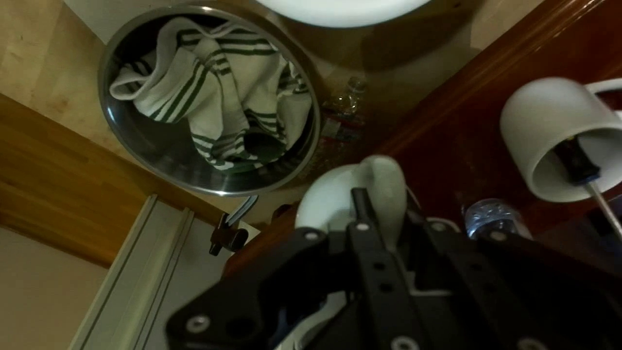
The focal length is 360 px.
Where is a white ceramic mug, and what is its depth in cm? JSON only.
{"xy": [554, 110], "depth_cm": 30.9}
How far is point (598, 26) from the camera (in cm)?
30.2
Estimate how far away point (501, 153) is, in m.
0.403
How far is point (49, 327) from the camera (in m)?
2.111
